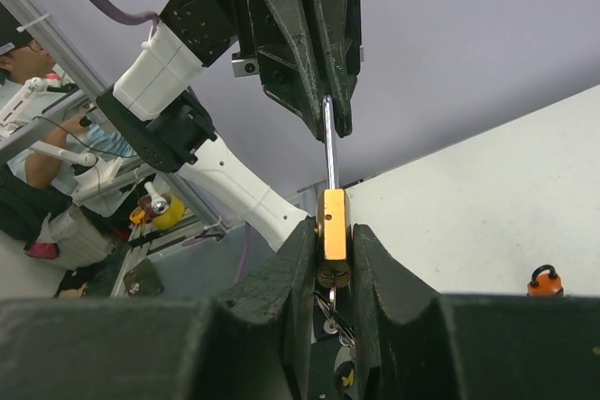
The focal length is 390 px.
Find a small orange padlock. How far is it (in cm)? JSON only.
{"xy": [545, 284], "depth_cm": 50.9}
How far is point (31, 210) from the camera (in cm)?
221.8
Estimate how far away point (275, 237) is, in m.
0.586
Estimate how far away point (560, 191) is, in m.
0.653
